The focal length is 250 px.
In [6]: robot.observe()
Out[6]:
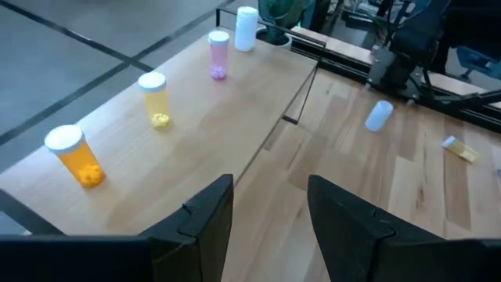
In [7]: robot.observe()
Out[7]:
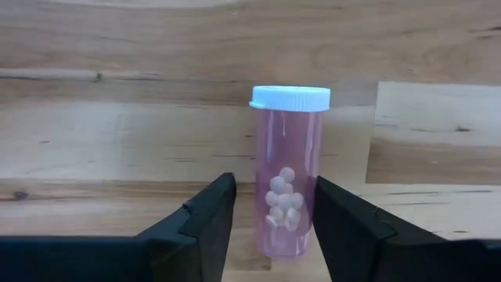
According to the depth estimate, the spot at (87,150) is 0.103 m from the camera.
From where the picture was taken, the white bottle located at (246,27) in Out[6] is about 0.391 m away.
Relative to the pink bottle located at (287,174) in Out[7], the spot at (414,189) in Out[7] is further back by 0.026 m.
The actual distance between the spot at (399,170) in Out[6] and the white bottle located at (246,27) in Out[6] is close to 0.377 m.
